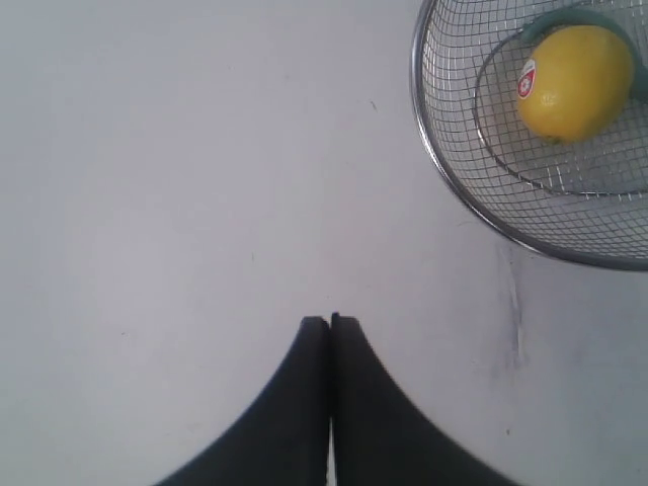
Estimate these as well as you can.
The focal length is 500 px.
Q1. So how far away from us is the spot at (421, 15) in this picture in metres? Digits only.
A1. 0.25

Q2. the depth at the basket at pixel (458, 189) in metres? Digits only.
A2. 0.25

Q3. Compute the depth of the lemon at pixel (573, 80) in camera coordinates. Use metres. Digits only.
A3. 0.26

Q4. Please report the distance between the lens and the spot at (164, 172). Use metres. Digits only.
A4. 0.31

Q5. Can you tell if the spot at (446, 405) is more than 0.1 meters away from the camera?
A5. Yep.

